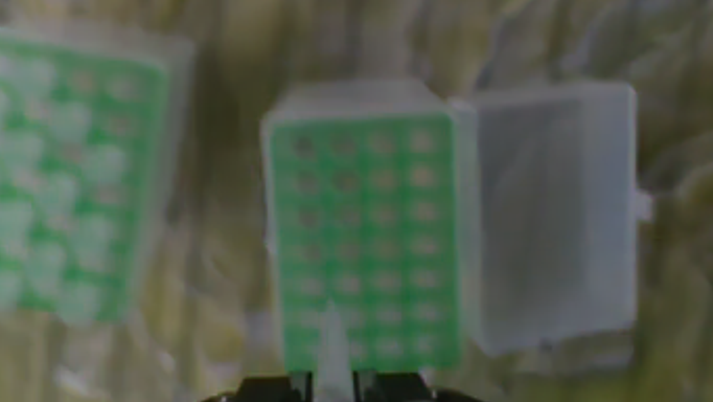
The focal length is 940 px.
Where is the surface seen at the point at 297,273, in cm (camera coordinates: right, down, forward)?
(-2.7, 3.3, 43.7)

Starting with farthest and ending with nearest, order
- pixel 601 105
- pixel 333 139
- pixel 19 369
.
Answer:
1. pixel 19 369
2. pixel 601 105
3. pixel 333 139

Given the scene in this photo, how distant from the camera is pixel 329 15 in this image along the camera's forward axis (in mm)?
536

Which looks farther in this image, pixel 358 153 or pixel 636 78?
pixel 636 78

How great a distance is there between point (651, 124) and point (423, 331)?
0.689 feet

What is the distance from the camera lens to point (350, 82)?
0.545 m

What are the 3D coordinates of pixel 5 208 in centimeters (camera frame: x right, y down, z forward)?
(-15.7, 0.3, 42.3)

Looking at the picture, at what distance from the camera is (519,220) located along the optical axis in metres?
0.559

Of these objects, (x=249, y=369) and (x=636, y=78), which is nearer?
(x=636, y=78)

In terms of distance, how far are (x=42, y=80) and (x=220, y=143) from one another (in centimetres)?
15.9

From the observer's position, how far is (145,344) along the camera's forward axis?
58.9cm

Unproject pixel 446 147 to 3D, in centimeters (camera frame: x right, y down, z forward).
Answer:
(4.0, -2.4, 42.1)

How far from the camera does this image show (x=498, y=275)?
563 mm

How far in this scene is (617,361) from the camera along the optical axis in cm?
60.0

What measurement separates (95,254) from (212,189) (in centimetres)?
13.9

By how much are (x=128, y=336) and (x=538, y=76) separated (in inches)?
11.55

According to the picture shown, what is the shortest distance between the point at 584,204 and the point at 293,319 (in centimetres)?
18.2

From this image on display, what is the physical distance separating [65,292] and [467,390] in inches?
10.76

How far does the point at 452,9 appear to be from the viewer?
1.760ft

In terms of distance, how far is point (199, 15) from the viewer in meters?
0.534

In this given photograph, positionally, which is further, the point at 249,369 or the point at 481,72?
the point at 249,369

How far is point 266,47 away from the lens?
1.772 feet

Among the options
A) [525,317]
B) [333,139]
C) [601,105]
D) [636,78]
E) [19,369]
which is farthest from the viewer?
[19,369]
